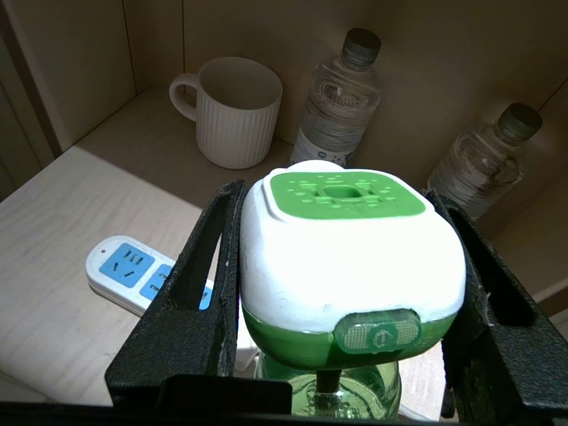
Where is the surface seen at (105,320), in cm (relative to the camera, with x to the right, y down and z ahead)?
(-15.6, 9.4, 34.1)

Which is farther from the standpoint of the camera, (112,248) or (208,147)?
(208,147)

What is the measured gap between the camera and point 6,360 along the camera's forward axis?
328mm

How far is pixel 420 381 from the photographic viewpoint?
35.5cm

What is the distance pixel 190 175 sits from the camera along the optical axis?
446 mm

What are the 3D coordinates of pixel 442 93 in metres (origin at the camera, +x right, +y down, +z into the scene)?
(0.156, -0.118, 0.368)

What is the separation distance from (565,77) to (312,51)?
9.35 inches

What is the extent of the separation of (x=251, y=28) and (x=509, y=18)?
9.90 inches

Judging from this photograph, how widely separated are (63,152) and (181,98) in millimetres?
141

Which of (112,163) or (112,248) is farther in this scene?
(112,163)

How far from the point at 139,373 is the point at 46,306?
0.337 metres

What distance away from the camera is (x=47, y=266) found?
360 mm

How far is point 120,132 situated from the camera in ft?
1.525

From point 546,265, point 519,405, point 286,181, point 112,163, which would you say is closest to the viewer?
point 519,405

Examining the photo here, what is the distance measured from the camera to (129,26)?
1.417ft

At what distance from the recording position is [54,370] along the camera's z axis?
32.1 cm

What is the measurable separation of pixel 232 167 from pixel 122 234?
0.142 metres

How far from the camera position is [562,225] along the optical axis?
302 mm

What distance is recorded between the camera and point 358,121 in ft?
1.220

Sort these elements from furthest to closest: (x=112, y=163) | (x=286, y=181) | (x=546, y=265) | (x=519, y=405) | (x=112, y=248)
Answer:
(x=112, y=163), (x=112, y=248), (x=546, y=265), (x=286, y=181), (x=519, y=405)

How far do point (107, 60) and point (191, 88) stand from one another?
0.091 m

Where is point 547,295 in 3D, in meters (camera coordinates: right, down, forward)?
(0.209, 0.066, 0.289)

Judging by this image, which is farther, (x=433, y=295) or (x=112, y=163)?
(x=112, y=163)
